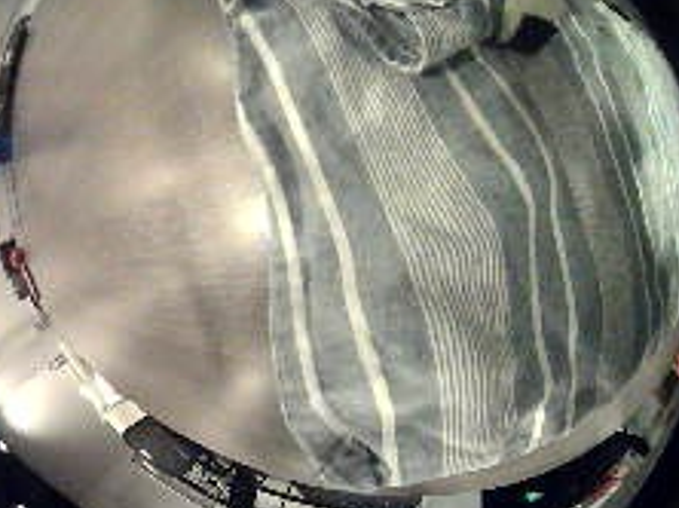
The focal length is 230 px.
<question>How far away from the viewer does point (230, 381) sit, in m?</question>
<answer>0.13</answer>
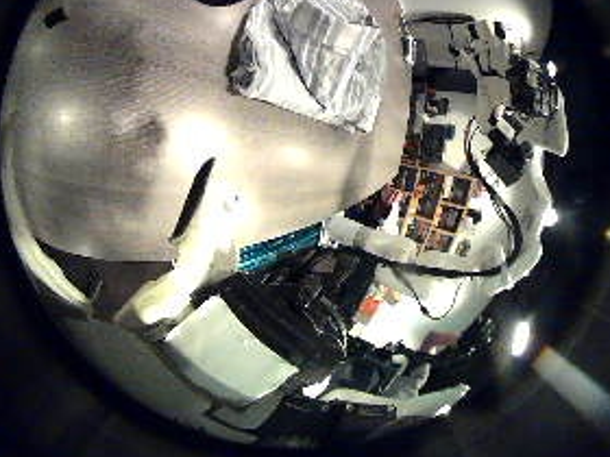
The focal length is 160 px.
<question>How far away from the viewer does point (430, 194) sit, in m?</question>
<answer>2.06</answer>
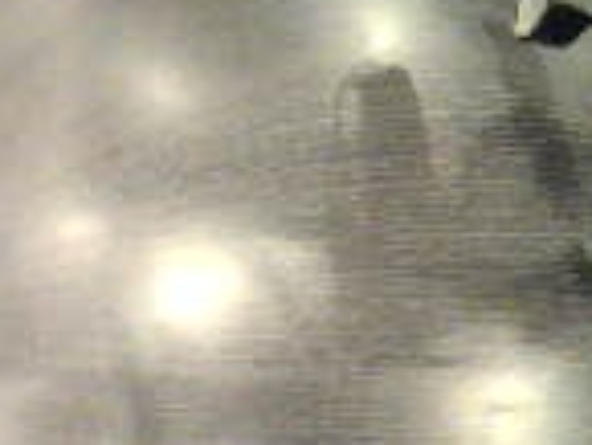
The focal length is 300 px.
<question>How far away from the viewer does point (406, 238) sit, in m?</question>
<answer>0.09</answer>
